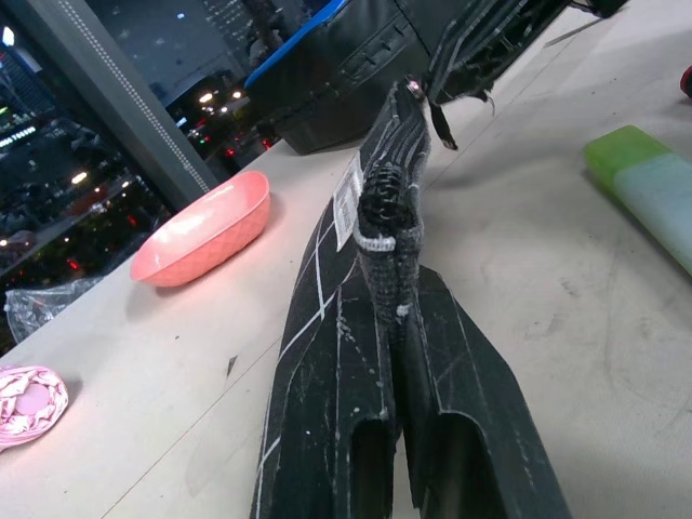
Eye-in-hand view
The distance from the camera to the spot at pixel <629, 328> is 13.8 cm.
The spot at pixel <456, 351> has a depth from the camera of 6.5 cm.
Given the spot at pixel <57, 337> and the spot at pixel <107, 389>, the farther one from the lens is the spot at pixel <57, 337>.
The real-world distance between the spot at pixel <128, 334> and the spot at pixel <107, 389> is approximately 7.0 cm.
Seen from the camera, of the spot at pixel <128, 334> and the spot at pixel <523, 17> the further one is the spot at pixel <128, 334>.
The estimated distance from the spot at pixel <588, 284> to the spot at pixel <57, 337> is 48.2 cm.
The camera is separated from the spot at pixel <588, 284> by 15.9 cm.
